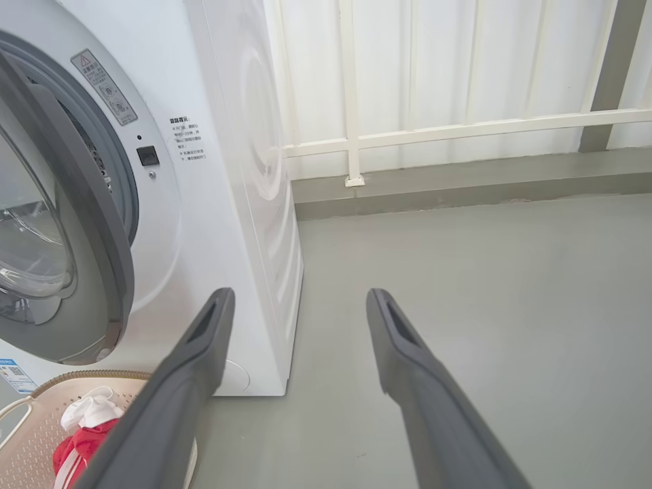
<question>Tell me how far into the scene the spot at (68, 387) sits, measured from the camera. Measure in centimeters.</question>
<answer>Around 52 cm.</answer>
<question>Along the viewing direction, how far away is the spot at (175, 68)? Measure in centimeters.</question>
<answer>Around 33 cm.</answer>
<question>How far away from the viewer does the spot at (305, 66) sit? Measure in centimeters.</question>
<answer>Around 125 cm.</answer>
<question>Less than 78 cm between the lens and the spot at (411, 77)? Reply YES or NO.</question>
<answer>NO.</answer>
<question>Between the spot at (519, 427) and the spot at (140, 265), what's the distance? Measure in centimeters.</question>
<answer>Around 66 cm.</answer>
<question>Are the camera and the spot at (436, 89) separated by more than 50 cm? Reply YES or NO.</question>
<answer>YES.</answer>
